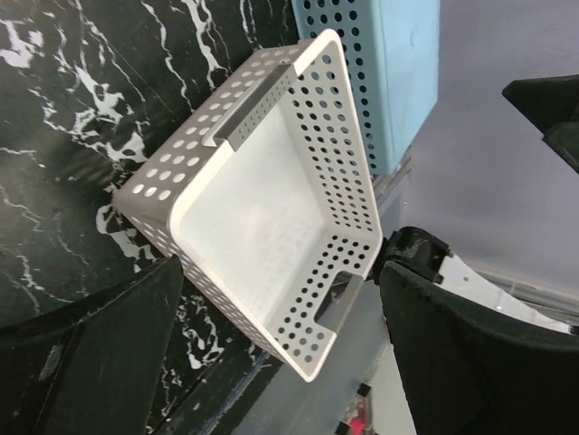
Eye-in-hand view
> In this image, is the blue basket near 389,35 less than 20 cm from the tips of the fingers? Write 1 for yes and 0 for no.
0
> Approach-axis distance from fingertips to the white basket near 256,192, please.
179 mm in the pointing direction.
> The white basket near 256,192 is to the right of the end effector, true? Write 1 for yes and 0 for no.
0
